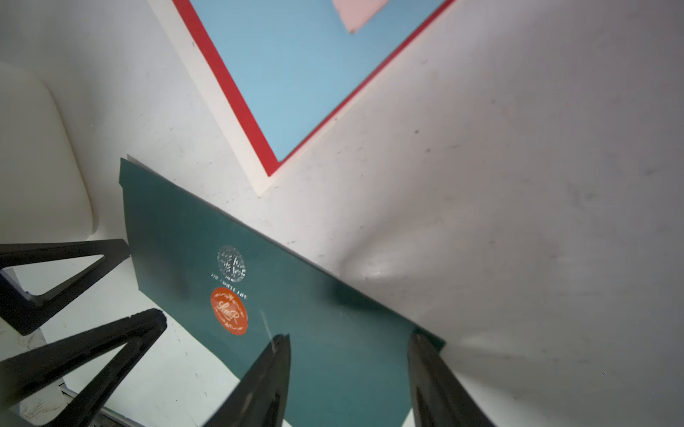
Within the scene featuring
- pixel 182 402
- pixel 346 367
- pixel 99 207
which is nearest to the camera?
pixel 346 367

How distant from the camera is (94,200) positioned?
0.656 feet

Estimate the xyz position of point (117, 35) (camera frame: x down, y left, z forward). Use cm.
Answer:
(-9.3, 12.8, 13.5)

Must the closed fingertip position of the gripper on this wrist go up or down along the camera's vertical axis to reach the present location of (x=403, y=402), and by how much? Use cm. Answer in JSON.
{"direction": "down", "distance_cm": 2.9}

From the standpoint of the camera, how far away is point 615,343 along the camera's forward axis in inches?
2.70

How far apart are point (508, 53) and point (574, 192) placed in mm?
39

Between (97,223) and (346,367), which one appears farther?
(97,223)

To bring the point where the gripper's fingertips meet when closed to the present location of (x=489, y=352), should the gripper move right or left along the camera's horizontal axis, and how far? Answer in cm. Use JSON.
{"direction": "right", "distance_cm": 5.1}

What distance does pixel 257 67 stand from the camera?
0.322ft

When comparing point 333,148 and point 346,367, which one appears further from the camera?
point 346,367

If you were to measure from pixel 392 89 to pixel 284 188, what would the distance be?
0.192 feet

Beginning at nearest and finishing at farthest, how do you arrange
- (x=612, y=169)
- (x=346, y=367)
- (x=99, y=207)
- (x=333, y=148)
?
1. (x=612, y=169)
2. (x=333, y=148)
3. (x=346, y=367)
4. (x=99, y=207)

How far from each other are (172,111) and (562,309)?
18.6 cm

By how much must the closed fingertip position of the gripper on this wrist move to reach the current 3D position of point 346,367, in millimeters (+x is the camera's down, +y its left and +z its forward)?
(21, -1, 22)

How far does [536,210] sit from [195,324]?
0.688 feet

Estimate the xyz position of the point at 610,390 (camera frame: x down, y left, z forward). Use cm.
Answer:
(5.0, -8.0, 7.2)

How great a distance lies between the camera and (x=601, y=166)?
0.061 meters

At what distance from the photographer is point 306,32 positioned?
8.6 cm

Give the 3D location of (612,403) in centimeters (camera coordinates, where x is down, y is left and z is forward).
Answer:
(5.4, -8.1, 7.2)

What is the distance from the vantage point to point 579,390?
0.247 ft

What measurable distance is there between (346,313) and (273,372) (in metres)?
0.040

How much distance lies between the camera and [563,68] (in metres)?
0.060

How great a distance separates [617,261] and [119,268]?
0.313 m

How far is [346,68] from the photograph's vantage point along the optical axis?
0.083m

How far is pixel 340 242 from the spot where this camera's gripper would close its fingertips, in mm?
39

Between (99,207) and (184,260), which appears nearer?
(184,260)

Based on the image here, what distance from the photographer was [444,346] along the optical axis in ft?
0.302
